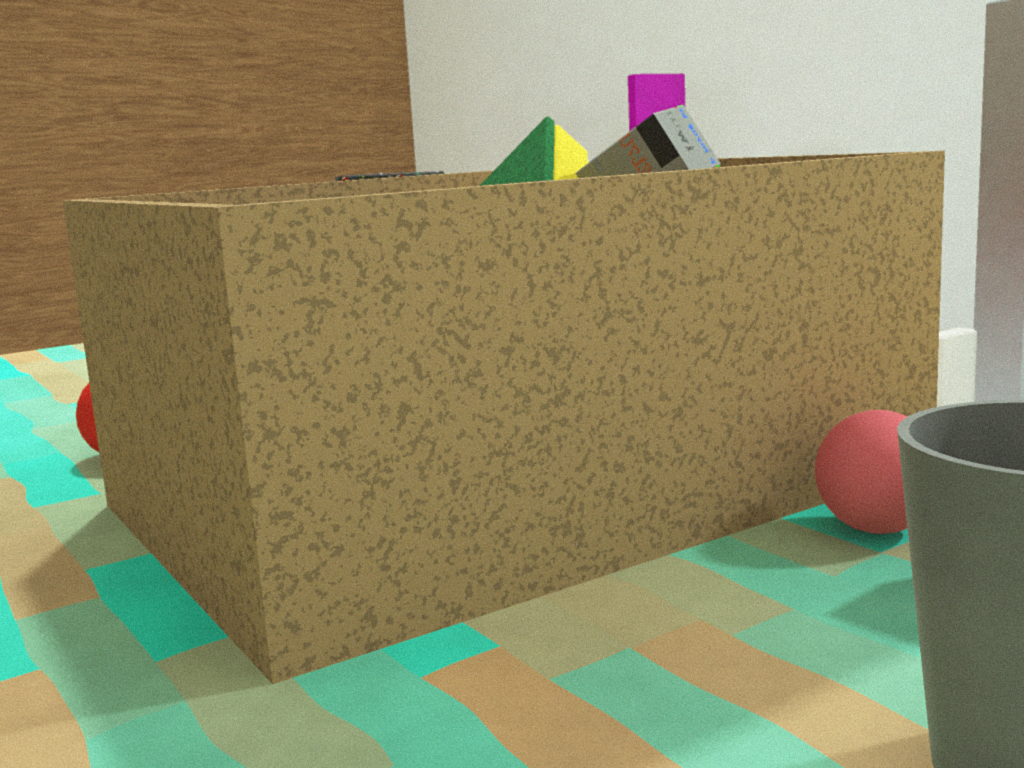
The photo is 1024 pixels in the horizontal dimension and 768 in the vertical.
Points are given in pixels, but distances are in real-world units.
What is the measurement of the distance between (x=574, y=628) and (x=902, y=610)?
12.8cm

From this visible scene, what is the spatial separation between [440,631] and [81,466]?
1.196ft

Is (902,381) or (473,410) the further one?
(902,381)

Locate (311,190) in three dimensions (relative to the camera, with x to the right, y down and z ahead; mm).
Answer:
(-118, -114, 623)

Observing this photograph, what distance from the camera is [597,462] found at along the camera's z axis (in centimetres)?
44.8

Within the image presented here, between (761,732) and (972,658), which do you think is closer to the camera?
(972,658)

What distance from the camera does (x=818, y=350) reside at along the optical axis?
513mm

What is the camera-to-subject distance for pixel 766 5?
369.5 centimetres

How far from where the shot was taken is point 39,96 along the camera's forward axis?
11.079ft

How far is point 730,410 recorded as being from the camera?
0.487m

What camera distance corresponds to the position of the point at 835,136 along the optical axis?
3645mm

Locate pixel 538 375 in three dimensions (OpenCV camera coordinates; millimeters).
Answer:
(11, -3, 425)

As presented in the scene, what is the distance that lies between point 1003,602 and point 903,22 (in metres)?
3.590

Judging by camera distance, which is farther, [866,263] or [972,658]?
[866,263]

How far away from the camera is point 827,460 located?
1.574ft

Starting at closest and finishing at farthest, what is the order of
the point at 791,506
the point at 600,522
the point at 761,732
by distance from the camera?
the point at 761,732 → the point at 600,522 → the point at 791,506

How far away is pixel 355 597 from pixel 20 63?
3.454 metres

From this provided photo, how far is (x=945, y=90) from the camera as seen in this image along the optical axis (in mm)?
3404

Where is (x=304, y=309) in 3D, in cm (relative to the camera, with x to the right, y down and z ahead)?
(-7.2, -2.6, 36.6)

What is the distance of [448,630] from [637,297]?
0.517 feet

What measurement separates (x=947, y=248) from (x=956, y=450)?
3.473 metres

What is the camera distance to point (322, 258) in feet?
1.203

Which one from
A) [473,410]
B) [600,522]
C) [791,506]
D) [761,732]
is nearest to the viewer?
[761,732]
